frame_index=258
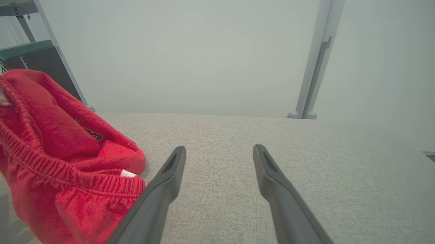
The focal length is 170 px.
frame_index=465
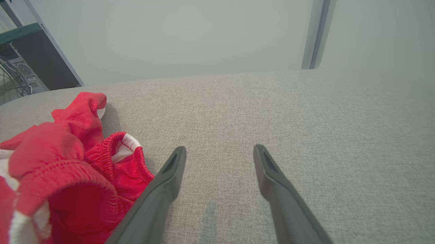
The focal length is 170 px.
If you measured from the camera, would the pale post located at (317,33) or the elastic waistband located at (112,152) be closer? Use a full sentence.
Of the pale post located at (317,33) and the elastic waistband located at (112,152), the lower depth value goes to the elastic waistband.
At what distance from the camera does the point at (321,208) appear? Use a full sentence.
The camera sees the point at (321,208) at a depth of 134 millimeters.
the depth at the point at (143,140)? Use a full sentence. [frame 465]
The depth of the point at (143,140) is 213 millimeters.
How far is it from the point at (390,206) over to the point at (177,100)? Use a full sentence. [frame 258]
Measured point to point, the point at (390,206) and the point at (177,100) are 681 millimeters apart.
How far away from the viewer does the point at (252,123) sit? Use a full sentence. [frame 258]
By my estimate, the point at (252,123) is 367 millimeters from the camera.
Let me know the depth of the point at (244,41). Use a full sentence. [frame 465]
The depth of the point at (244,41) is 565 millimeters.
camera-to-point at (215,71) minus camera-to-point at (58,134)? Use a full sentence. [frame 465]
The range offset of the point at (215,71) beyond the point at (58,134) is 543 millimeters.
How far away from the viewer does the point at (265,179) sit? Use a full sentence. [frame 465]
Relative to the camera, the point at (265,179) sits at a depth of 82 millimeters.
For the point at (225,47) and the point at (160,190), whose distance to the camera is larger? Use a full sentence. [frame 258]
Of the point at (225,47) and the point at (160,190), the one with the larger depth is the point at (225,47).
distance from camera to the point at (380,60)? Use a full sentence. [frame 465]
The point at (380,60) lies at roughly 543 millimeters from the camera.
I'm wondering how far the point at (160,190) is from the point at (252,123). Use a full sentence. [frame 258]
Measured in 3D, the distance from the point at (252,123) to the point at (160,190) is 313 millimeters.
